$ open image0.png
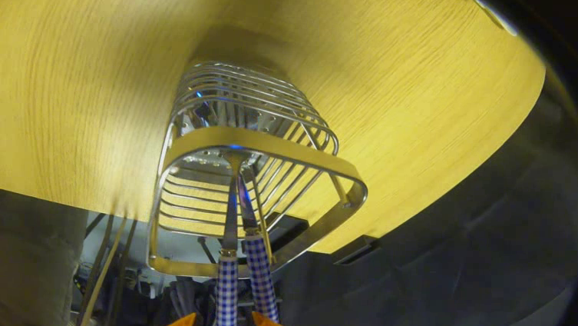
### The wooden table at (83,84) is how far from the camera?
Depth: 134 millimetres.

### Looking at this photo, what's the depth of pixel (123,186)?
The camera is 223 millimetres from pixel (123,186).

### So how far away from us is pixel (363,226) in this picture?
About 397 millimetres from the camera.

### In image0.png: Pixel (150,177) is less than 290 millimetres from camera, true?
Yep.

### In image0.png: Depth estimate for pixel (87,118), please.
Looks like 156 millimetres.

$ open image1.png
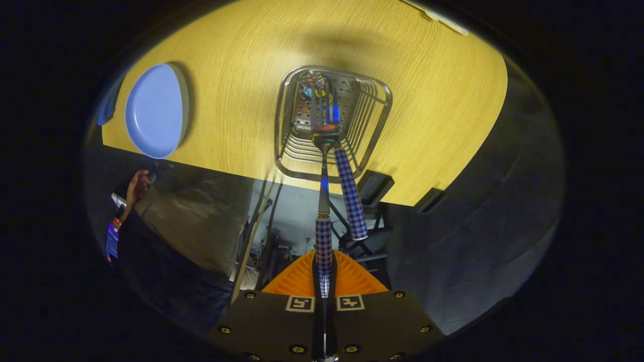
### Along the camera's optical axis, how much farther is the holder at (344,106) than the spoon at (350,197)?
Depth difference is 47 millimetres.

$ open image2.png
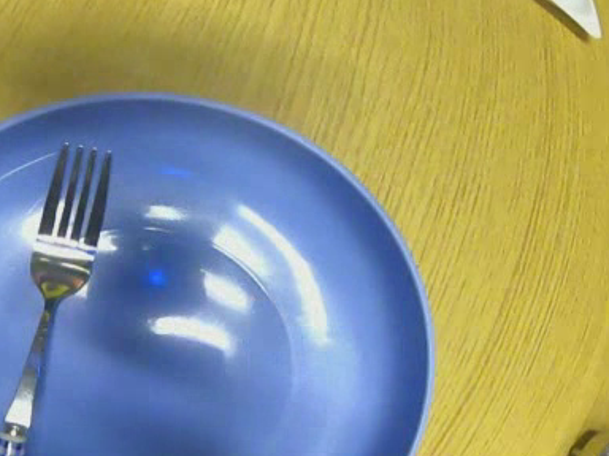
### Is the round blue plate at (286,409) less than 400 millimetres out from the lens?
Yep.

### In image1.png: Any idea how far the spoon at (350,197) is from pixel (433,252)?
Estimated: 545 millimetres.

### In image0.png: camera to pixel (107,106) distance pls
It's about 156 millimetres away.

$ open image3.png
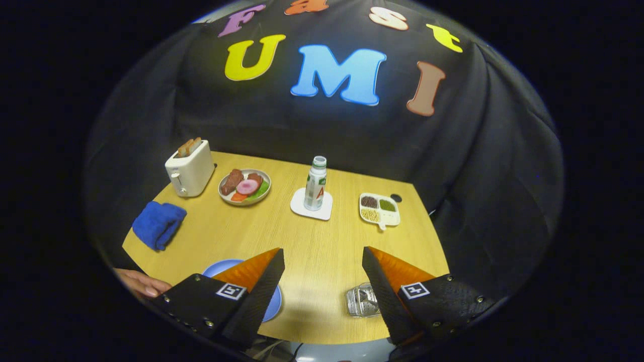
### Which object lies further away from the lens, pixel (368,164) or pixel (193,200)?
Pixel (368,164), I'd say.

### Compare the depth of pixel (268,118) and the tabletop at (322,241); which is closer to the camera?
the tabletop at (322,241)

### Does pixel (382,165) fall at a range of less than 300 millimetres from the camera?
Nope.

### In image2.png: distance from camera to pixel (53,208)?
About 155 millimetres from the camera.

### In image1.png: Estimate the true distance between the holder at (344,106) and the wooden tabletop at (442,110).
Looks like 156 millimetres.

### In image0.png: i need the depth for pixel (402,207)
It's 368 millimetres away.

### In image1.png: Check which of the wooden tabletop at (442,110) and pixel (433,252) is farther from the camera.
Pixel (433,252) is the farther one.

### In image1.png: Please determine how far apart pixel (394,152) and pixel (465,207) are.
That's roughly 393 millimetres.

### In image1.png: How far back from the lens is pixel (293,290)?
About 77 millimetres from the camera.

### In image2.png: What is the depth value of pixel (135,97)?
156 millimetres from the camera.

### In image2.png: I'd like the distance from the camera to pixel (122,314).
168 millimetres from the camera.

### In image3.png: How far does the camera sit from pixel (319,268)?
403 millimetres from the camera.

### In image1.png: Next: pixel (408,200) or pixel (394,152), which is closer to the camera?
Pixel (394,152).

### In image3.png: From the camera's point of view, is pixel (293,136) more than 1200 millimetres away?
Nope.

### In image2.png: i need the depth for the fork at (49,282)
It's roughly 155 millimetres from the lens.

